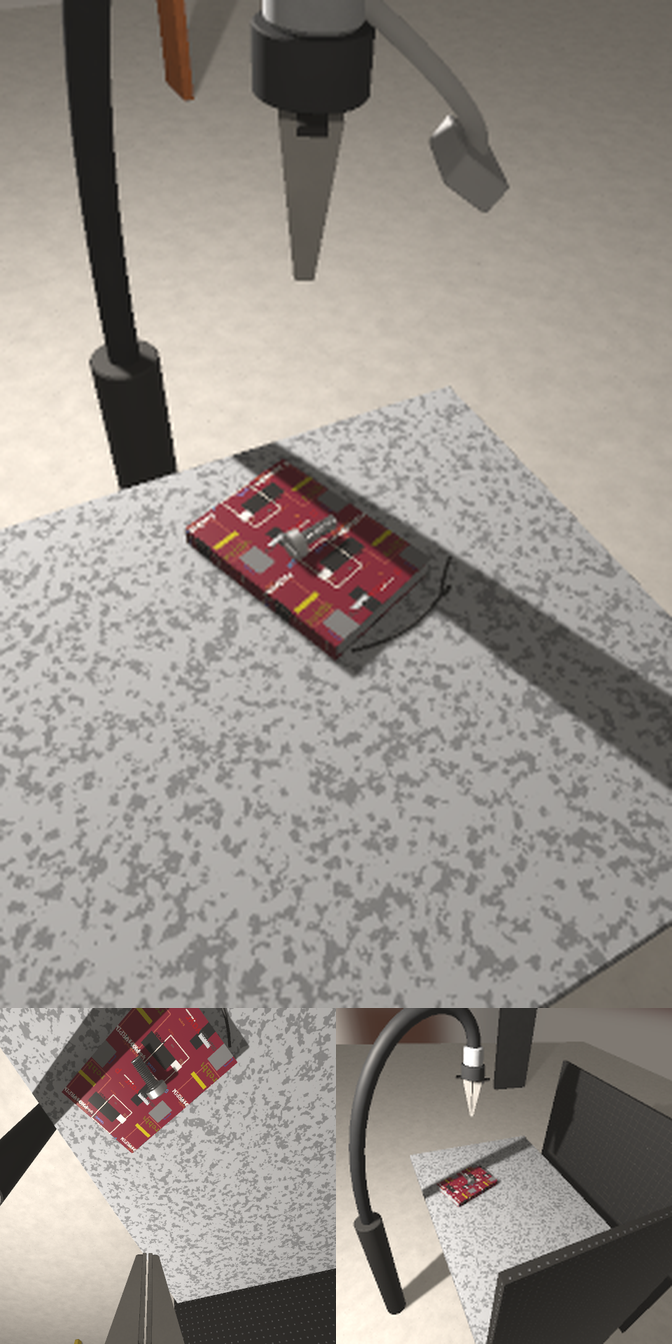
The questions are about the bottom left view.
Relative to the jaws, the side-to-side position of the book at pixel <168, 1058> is 0.9 inches right.
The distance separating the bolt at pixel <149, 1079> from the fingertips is 11.6 inches.
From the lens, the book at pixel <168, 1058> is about 14.2 inches away.
